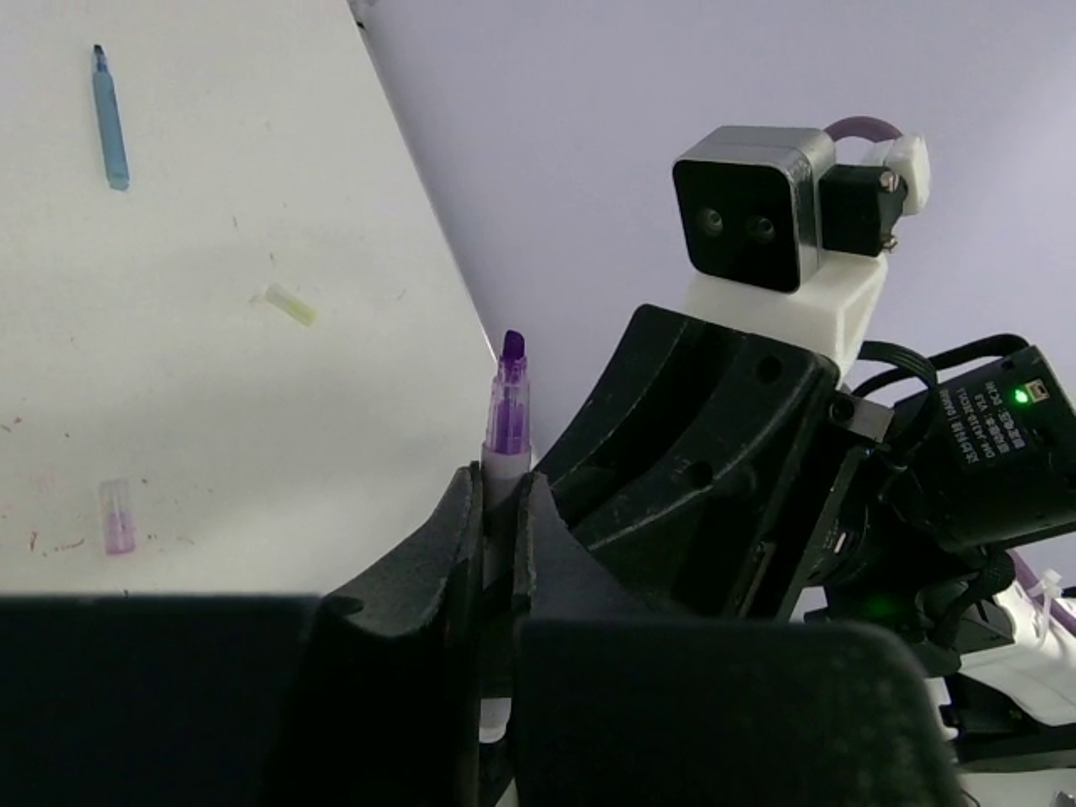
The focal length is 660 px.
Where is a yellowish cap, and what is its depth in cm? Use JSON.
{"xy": [290, 306], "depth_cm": 50.7}
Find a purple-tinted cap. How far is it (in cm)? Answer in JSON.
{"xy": [116, 515], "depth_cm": 34.9}
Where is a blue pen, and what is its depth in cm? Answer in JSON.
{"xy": [110, 118], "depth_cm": 41.8}
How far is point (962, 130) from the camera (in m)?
0.579
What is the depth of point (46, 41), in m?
0.405
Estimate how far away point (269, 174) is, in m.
0.536
